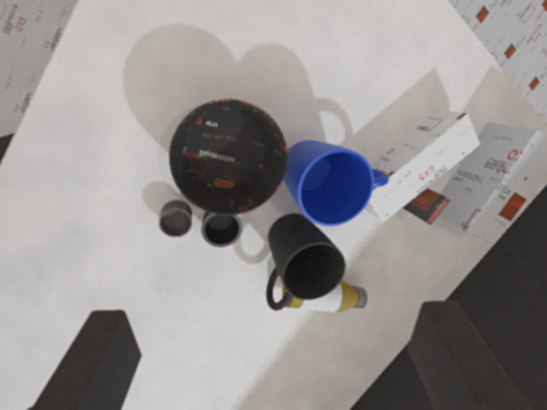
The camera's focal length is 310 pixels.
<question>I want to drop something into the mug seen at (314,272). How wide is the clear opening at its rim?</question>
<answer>6.8 cm</answer>
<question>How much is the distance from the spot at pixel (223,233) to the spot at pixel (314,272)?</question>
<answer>12.1 cm</answer>
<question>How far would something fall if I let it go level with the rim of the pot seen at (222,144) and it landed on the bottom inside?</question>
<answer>5.1 cm</answer>
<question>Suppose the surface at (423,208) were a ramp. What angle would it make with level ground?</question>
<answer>90 deg</answer>
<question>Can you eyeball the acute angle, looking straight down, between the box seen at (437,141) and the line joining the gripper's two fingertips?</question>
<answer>37 deg</answer>
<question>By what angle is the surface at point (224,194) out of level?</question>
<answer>72 deg</answer>
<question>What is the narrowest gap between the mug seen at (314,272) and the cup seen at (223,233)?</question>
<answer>4.0 cm</answer>
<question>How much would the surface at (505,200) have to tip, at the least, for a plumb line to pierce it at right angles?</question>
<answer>0 deg</answer>
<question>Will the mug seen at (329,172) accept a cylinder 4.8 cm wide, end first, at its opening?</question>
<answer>yes</answer>
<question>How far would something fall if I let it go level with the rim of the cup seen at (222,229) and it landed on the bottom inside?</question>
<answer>3.2 cm</answer>
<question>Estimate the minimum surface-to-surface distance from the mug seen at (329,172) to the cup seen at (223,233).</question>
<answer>6.3 cm</answer>
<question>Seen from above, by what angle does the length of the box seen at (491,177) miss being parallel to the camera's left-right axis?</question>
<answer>63 deg</answer>
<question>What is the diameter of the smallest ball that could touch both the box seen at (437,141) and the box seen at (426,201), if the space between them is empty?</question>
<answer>1.3 cm</answer>
